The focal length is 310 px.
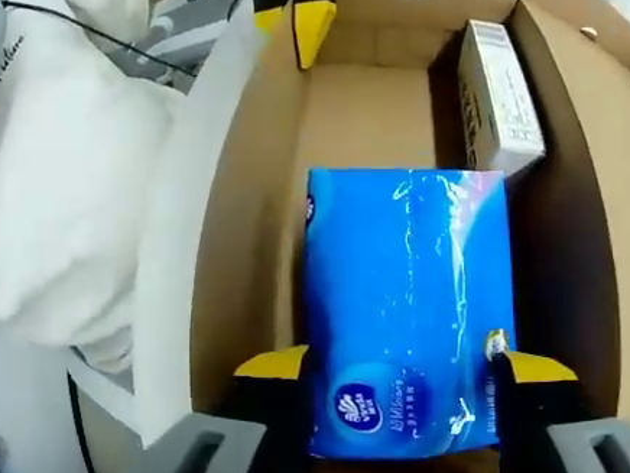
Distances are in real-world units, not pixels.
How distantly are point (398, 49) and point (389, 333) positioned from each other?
207mm

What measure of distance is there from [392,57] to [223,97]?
149mm

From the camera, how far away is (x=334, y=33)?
196 millimetres

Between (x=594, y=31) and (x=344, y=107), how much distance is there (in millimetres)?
218

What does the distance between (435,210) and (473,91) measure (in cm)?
10.3

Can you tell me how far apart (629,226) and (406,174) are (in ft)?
0.351

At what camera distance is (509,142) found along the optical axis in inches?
4.68

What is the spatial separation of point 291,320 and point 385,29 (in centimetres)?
21.0

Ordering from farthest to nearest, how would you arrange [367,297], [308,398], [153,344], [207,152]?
[207,152]
[153,344]
[367,297]
[308,398]

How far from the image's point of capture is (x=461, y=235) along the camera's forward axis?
116mm

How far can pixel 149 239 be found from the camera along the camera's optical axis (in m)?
0.213

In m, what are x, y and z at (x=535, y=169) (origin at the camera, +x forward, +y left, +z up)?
(0.130, -0.117, 0.036)

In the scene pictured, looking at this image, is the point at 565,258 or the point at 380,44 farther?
the point at 380,44

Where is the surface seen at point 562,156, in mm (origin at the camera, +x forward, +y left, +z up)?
(105, -115, 38)

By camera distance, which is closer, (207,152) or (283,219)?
(283,219)

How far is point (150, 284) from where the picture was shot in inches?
7.97

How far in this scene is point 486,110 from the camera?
13.8cm

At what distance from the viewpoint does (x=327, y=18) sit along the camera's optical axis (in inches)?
6.10

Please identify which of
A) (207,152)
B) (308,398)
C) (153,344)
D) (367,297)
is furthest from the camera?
(207,152)

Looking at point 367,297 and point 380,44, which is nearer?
point 367,297

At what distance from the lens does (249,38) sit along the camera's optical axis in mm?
268

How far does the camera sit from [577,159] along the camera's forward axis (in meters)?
0.094

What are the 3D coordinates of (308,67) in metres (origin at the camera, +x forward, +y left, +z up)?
(0.181, 0.010, 0.111)
